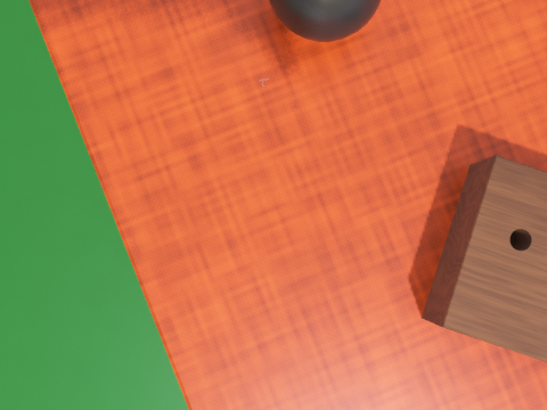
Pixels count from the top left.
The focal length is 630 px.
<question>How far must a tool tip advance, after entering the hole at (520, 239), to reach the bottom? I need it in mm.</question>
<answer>~20 millimeters</answer>
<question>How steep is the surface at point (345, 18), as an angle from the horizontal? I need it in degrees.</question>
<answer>~62°</answer>
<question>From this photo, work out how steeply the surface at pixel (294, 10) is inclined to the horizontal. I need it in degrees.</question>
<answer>~64°</answer>
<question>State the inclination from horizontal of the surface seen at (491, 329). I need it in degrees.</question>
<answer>~0°</answer>
